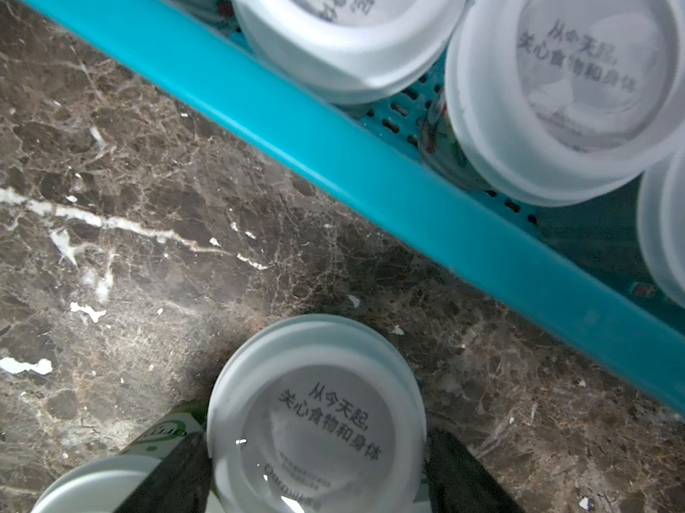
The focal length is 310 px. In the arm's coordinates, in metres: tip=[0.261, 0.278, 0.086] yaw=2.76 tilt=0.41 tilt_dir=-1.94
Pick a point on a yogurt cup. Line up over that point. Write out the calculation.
Yogurt cup: at (317, 425)
Where the gripper would land: (316, 441)
Error right in the image ≈ 0.000 m
Error up in the image ≈ 0.004 m
Image right, in the arm's axes = (cos(yaw), sin(yaw)) = (cos(2.76), sin(2.76)) = (-0.928, 0.372)
Image up, in the arm's axes = (-sin(yaw), cos(yaw)) = (-0.372, -0.928)
Move = error right × image right + error up × image up = 0.000 × (-0.928, 0.372) + 0.004 × (-0.372, -0.928) = (-0.001, -0.004) m
New position = tip + move = (0.261, 0.278) + (-0.001, -0.004) = (0.260, 0.274) m
Distance to move = √((-0.001)² + (-0.004)²) = 0.004 m
Lined up before moving (within 0.02 m)? 0.004 < 0.02, so yes
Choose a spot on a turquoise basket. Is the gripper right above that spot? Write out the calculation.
Turquoise basket: at (678, 375)
Where the gripper would land: (316, 441)
Error right in the image ≈ 0.076 m
Error up in the image ≈ 0.031 m
Image right, in the arm's axes = (cos(yaw), sin(yaw)) = (cos(2.76), sin(2.76)) = (-0.928, 0.372)
Image up, in the arm's axes = (-sin(yaw), cos(yaw)) = (-0.372, -0.928)
Move = error right × image right + error up × image up = 0.076 × (-0.928, 0.372) + 0.031 × (-0.372, -0.928) = (-0.082, 0.000) m
New position = tip + move = (0.261, 0.278) + (-0.082, 0.000) = (0.179, 0.278) m
Distance to move = √((-0.082)² + 0.000²) = 0.082 m
Lined up (within 0.02 m)? 0.082 ≥ 0.02, so no
